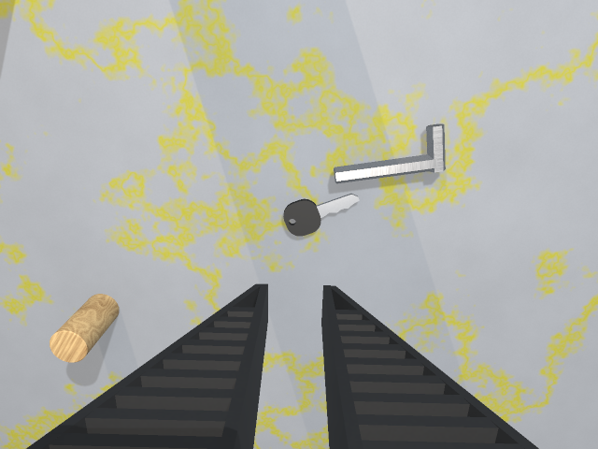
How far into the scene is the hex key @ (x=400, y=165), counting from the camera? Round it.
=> 0.22 m
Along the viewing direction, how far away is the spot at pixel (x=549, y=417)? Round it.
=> 0.28 m
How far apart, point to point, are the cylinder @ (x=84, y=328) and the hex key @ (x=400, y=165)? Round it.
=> 0.19 m
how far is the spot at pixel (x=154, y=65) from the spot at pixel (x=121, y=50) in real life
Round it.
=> 0.02 m
